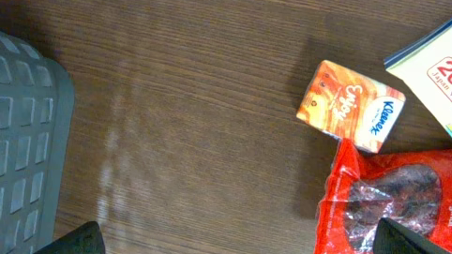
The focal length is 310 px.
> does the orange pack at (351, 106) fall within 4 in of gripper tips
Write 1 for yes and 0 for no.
0
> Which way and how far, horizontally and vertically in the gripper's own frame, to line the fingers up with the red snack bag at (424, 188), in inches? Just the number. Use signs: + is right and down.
5.9, 3.1
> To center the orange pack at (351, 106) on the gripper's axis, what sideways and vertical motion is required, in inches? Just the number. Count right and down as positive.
3.6, 0.8
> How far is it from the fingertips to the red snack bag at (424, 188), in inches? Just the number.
8.3
